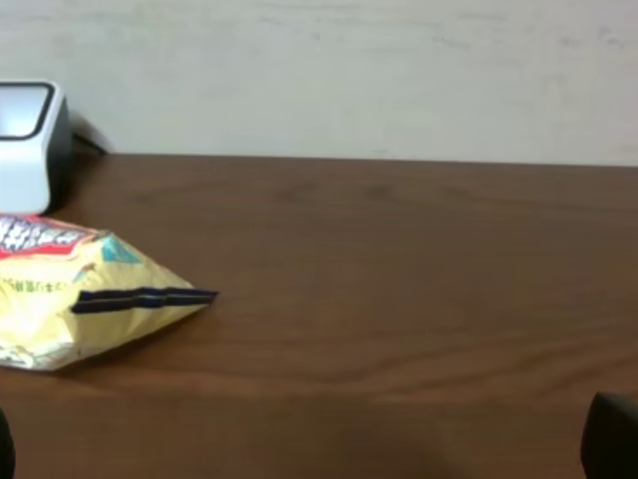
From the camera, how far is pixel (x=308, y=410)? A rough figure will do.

about 12 inches

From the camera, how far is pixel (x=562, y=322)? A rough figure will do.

about 15 inches

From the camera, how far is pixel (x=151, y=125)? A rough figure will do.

about 23 inches

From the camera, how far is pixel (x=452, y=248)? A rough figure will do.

about 19 inches

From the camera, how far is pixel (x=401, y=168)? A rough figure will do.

about 24 inches

